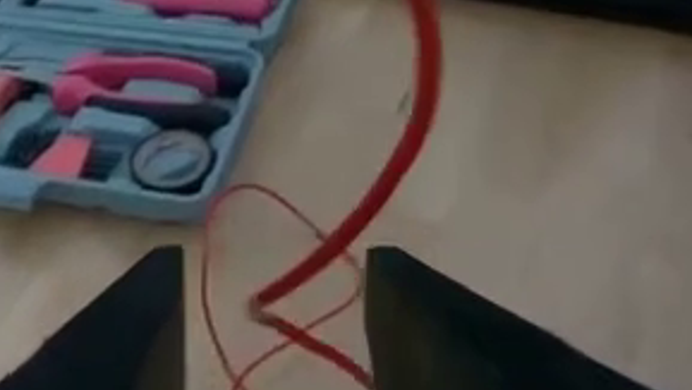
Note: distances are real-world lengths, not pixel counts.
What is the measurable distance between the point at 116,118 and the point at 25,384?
0.356 m

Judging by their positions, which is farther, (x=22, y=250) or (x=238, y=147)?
(x=238, y=147)

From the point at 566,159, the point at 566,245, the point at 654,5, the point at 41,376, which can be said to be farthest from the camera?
the point at 654,5

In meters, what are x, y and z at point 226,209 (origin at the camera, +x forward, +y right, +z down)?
(0.389, -0.061, 0.007)

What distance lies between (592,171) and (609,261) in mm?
58

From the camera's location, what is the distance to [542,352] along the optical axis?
0.259 feet

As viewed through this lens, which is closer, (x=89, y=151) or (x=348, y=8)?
(x=89, y=151)

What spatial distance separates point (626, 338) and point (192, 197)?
196mm

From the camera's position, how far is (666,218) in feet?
1.304

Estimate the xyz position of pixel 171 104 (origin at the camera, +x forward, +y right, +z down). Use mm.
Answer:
(409, -95, -49)

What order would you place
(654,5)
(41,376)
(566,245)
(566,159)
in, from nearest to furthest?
(41,376), (566,245), (566,159), (654,5)

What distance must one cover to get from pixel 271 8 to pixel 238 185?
0.442ft

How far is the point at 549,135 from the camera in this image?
1.426 ft

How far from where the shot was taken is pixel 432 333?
3.32 inches

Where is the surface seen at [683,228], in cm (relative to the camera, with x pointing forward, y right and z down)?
(39.3, 15.3, 1.5)

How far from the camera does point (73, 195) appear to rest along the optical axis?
367 mm

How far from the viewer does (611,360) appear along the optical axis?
0.343 m

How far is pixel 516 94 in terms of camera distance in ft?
1.501

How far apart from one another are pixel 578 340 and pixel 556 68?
18.5cm

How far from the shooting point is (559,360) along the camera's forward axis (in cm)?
7.8

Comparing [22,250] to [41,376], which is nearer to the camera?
[41,376]

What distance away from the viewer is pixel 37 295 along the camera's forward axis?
0.347 m

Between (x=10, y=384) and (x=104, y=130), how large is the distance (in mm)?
351
